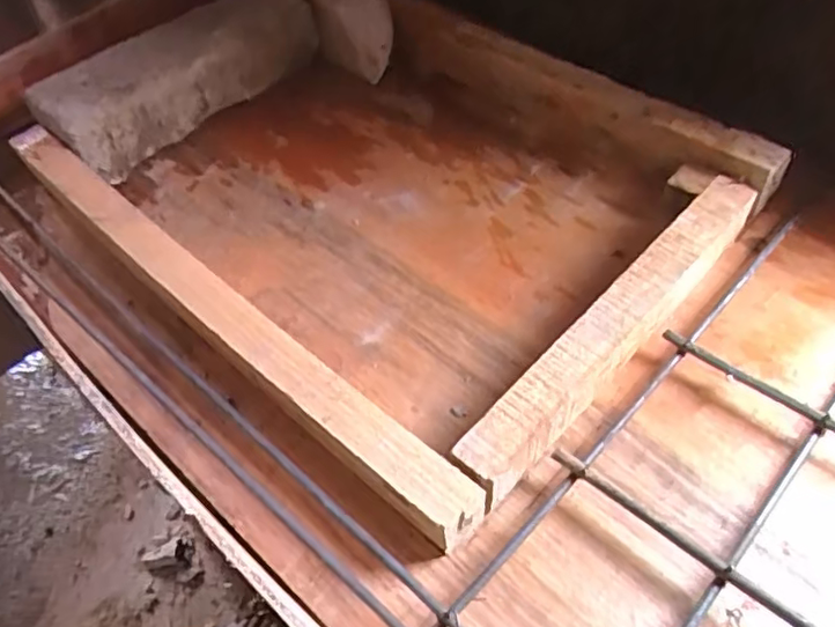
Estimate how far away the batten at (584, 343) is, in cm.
49.6
